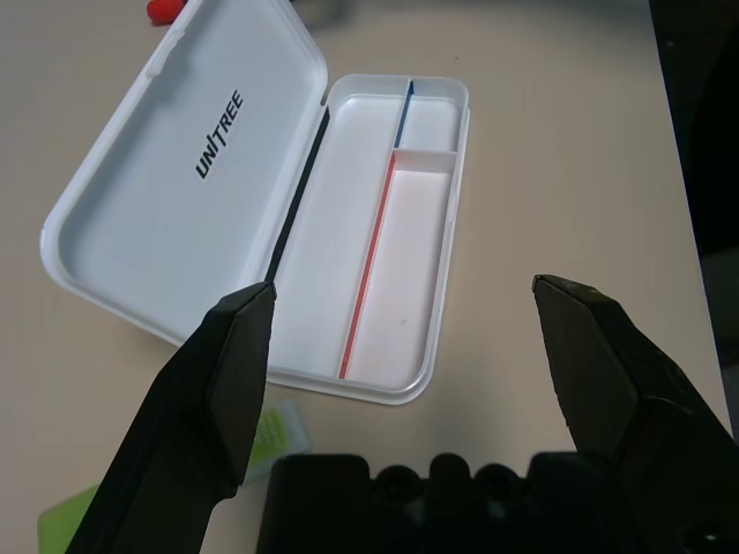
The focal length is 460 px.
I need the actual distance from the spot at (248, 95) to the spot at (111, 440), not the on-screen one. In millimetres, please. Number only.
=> 171
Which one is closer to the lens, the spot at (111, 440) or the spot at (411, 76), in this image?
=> spot at (111, 440)
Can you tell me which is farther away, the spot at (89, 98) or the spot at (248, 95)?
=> spot at (89, 98)
